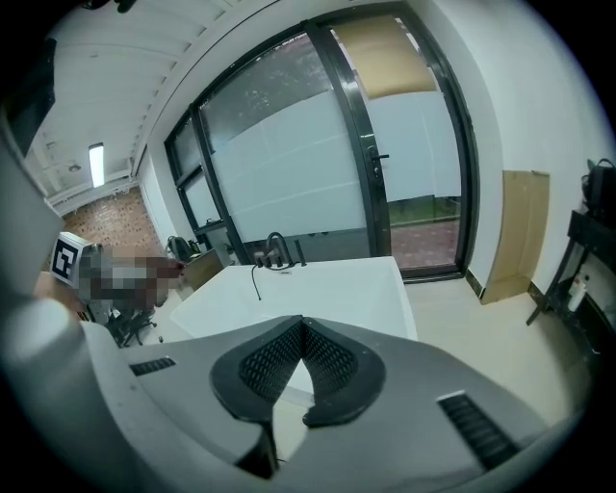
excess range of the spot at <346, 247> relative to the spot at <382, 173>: 40.7 cm.
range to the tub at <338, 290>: 90.3 cm.
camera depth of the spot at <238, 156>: 127.8 cm.
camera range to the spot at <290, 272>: 100.2 cm.
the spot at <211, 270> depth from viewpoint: 141.9 cm.
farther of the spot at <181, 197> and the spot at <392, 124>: The spot at <181, 197>.
